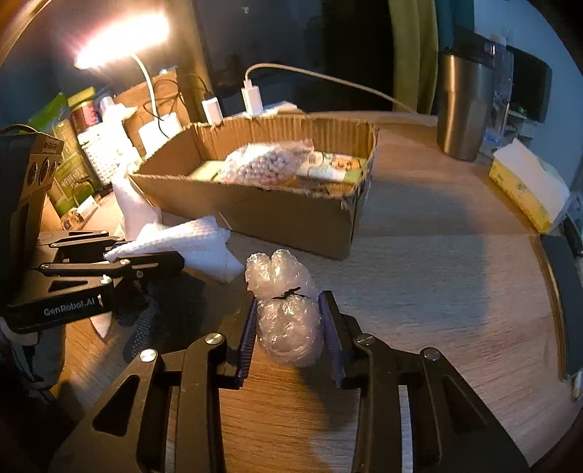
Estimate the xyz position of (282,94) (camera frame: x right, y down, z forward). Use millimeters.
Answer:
(-22, -536, 718)

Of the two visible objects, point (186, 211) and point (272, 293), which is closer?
point (272, 293)

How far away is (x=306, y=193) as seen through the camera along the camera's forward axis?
0.126 metres

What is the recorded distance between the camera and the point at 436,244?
0.166m

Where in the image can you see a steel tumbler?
[463,109]

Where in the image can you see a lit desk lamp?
(120, 40)

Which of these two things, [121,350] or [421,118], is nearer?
[121,350]

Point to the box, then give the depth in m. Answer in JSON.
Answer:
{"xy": [292, 218], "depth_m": 0.152}

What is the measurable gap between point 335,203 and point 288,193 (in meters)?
0.028

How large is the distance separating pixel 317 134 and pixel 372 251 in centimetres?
13.7

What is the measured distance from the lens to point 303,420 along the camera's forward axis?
102 millimetres

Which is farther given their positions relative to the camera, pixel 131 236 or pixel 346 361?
pixel 131 236

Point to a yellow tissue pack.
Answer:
[525, 186]

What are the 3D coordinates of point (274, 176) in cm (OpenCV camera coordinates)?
(-1.1, -5.1, 18.3)

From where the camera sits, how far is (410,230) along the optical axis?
0.594 ft

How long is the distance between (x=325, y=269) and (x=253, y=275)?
2.67 inches

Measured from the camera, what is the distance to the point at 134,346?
0.462 feet

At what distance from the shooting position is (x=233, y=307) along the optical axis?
0.524 feet

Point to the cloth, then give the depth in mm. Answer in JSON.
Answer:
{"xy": [190, 244], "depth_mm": 157}

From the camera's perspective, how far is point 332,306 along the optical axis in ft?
0.331

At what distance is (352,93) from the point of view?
0.733 m

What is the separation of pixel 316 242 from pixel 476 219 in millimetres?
177
